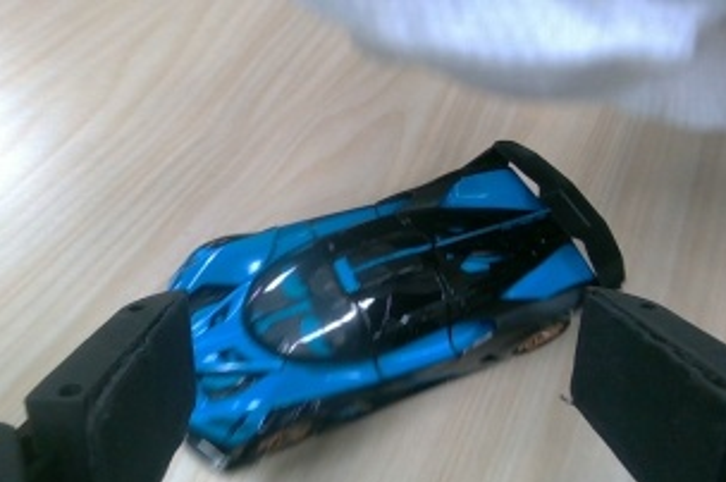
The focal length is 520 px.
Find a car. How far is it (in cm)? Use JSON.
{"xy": [361, 304], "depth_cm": 15.1}
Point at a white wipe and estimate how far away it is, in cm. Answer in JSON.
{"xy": [669, 51], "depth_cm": 10.5}
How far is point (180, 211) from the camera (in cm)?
20.5
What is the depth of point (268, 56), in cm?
25.8
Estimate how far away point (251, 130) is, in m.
0.230
